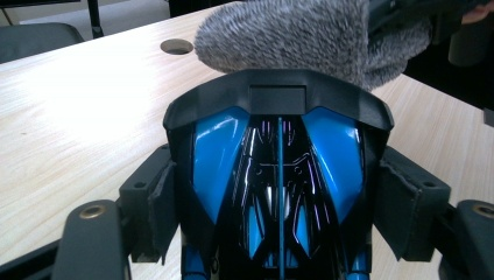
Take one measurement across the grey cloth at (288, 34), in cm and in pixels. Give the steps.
True size ≈ 14.0 cm
Edge pixels: (201, 24), (421, 51)
Apparent size = √((421 - 201)² + (51 - 24)²) = 222 px
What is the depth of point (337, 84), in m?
0.072
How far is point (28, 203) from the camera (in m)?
0.196
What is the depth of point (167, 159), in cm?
7.6
